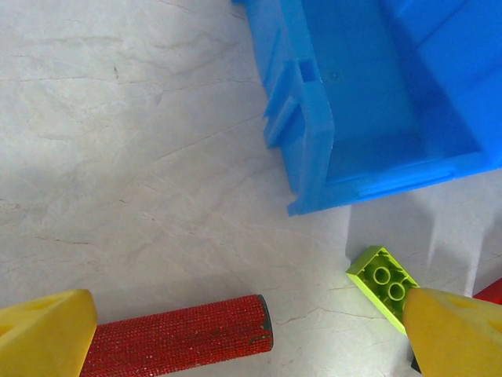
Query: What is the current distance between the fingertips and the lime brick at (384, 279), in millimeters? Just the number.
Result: 176
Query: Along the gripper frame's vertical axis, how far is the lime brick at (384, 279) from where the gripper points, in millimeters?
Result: down by 90
